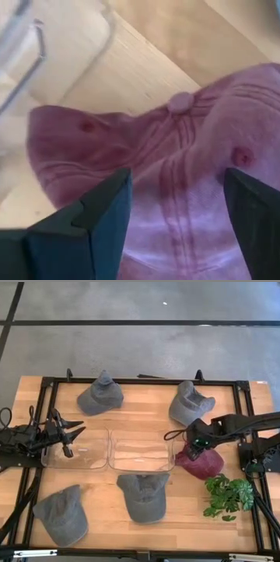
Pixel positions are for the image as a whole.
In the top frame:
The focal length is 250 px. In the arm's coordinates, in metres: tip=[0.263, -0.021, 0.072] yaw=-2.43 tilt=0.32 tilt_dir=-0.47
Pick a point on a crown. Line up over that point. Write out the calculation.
Crown: at (176, 168)
Where the gripper would land: (182, 176)
Error right in the picture ~ -0.003 m
Error up in the picture ~ 0.003 m
Picture right, in the arm's axes = (cos(yaw), sin(yaw)) = (cos(-2.43), sin(-2.43)) = (-0.757, -0.653)
Picture up, in the arm's axes = (-sin(yaw), cos(yaw)) = (0.653, -0.757)
Move = error right * picture right + error up * picture up = -0.003 * (-0.757, -0.653) + 0.003 * (0.653, -0.757) = (0.004, 0.000) m
Target = tip + move = (0.263, -0.021) + (0.004, 0.000) = (0.267, -0.021) m
Length of the move = sqrt(0.004**2 + 0.000**2) = 0.004 m
Lined up before the move (within 0.02 m)? 0.004 < 0.02, so yes
